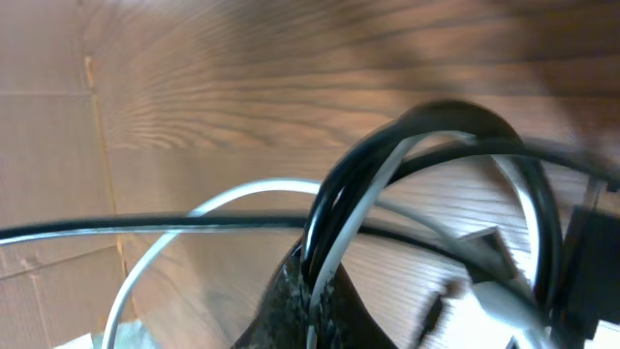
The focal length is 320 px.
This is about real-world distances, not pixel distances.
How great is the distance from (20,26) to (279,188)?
770 millimetres

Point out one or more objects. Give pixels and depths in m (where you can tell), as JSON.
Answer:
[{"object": "white cord", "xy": [242, 192]}, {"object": "cardboard wall", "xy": [48, 194], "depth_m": 0.713}]

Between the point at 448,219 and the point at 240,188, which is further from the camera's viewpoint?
the point at 240,188

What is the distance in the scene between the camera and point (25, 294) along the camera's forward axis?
70.0 centimetres

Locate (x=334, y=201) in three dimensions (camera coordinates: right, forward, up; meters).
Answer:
(0.007, 0.082, -0.007)

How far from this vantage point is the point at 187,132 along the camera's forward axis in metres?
0.39

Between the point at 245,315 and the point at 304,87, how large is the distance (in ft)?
0.87

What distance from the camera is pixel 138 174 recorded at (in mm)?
582

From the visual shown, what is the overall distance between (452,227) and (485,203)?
0.02m

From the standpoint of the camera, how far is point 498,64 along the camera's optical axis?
0.449 ft

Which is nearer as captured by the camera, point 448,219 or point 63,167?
point 448,219

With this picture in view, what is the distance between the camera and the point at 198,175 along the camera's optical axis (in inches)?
15.09

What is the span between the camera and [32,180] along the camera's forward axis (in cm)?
69.2

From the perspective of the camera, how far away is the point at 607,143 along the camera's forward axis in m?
0.12

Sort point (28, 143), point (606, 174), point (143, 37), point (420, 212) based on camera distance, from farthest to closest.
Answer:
point (28, 143) > point (143, 37) > point (420, 212) > point (606, 174)

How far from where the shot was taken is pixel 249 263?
0.33 m

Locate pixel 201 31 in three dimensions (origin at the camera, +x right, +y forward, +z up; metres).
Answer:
(-0.109, 0.321, 0.145)

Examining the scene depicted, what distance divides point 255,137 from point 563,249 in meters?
0.23
